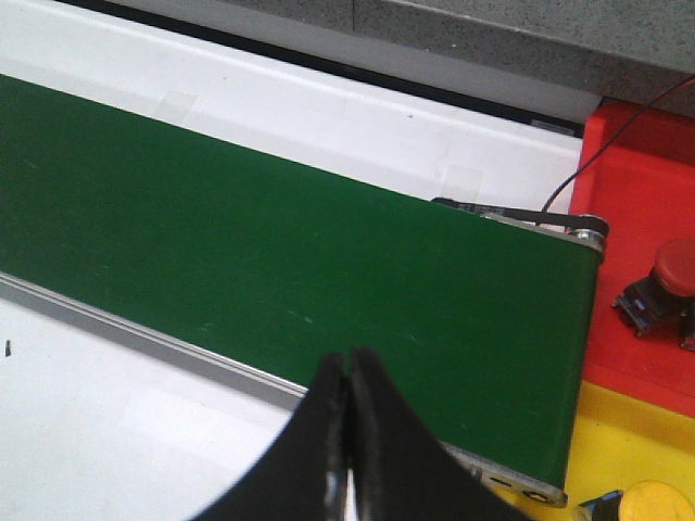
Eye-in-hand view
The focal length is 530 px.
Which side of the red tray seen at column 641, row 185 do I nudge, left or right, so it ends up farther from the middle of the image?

left

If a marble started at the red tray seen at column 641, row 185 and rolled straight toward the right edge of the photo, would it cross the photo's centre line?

no

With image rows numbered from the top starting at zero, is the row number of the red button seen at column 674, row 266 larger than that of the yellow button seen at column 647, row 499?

no

